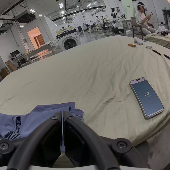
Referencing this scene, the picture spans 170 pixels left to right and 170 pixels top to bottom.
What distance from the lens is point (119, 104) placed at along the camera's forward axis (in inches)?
9.78

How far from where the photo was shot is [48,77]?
1.650 feet

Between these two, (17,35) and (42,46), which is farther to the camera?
(17,35)

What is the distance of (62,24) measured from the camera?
20.798 ft

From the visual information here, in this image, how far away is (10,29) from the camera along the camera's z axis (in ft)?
11.897

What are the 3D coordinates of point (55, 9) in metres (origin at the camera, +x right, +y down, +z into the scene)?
(-2.407, -7.378, 5.395)

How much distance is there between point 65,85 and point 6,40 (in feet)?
23.586

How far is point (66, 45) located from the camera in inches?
80.69

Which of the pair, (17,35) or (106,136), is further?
(17,35)

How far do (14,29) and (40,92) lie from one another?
7567 mm

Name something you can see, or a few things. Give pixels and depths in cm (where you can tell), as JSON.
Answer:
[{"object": "phone", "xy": [146, 99]}, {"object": "orange tube", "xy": [131, 45], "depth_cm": 57.1}, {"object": "shirt", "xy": [29, 120]}]

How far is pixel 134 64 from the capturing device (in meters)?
0.380

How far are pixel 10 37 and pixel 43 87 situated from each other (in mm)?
7516

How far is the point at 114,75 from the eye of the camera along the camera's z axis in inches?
14.14

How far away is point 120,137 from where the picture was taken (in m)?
0.173

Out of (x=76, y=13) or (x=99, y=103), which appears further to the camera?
(x=76, y=13)

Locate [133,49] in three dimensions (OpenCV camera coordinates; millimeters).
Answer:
(375, -246, 528)

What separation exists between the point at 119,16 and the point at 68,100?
18.043 ft
